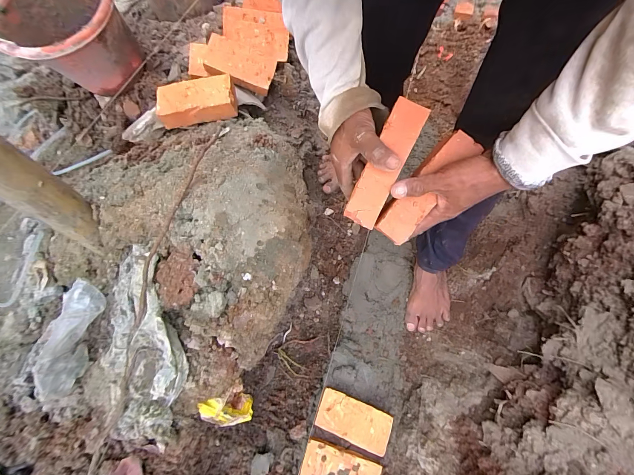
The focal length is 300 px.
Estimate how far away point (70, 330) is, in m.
0.425
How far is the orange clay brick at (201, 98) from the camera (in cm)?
62.1
